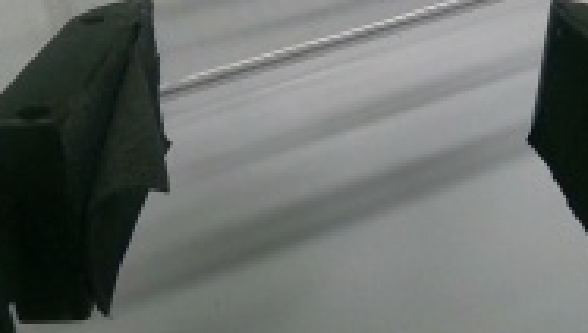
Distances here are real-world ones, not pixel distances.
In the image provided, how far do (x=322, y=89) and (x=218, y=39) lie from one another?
0.03 metres

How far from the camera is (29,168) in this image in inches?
3.02

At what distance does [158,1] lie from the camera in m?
0.17

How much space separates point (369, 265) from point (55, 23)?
0.09 m

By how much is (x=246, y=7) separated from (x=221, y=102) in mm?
28

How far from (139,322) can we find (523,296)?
0.259 feet

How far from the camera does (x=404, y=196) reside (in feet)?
0.50

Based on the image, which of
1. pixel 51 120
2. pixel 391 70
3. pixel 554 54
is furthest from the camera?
pixel 391 70

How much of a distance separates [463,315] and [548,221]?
3.1 cm

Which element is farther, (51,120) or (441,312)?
(441,312)

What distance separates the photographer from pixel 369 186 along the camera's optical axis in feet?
0.50

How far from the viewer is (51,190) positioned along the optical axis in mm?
78

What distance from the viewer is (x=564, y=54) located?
0.10 m

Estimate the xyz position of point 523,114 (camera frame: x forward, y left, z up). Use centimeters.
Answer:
(16.5, -5.6, 1.3)

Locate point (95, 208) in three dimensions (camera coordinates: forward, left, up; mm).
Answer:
(86, 24, -5)

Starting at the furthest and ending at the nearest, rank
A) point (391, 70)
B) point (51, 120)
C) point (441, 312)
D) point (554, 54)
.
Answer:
point (391, 70)
point (441, 312)
point (554, 54)
point (51, 120)

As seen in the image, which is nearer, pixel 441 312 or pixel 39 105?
pixel 39 105

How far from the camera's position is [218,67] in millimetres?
162

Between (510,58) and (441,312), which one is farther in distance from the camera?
(510,58)

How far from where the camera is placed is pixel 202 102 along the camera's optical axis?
15.9cm

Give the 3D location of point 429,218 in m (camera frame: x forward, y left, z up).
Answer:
(0.152, -0.030, -0.011)

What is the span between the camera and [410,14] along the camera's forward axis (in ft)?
0.57
